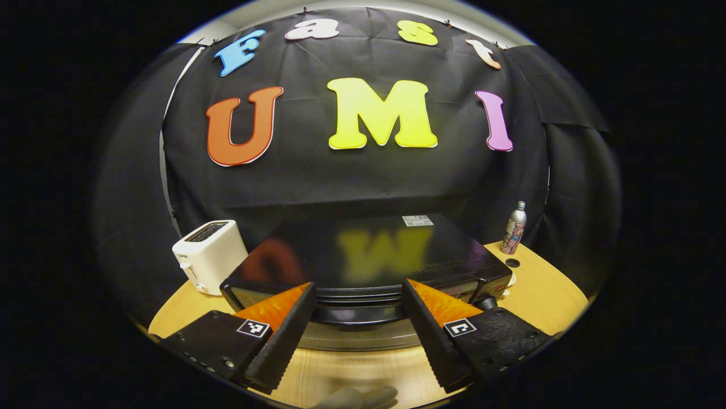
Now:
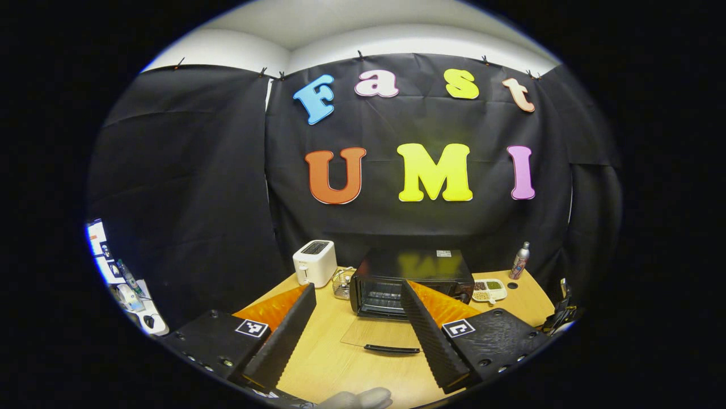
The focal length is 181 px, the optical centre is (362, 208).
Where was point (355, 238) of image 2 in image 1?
[271, 214]
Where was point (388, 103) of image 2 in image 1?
[323, 43]
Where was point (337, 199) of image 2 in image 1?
[240, 157]
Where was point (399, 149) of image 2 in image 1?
[330, 83]
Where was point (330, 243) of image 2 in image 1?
[229, 223]
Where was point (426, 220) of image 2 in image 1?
[373, 177]
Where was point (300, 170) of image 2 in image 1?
[199, 128]
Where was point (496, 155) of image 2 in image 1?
[462, 98]
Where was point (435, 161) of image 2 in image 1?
[382, 97]
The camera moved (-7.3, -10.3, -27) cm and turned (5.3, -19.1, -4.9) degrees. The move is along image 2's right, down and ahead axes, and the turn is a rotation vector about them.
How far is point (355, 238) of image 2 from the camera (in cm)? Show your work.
Match in image 1: (271, 214)
Lens distortion: too large to triangulate
Depth ≈ 81.2 cm
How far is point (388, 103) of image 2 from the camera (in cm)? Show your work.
Match in image 1: (323, 43)
Lens distortion: too large to triangulate
Depth ≈ 70.9 cm
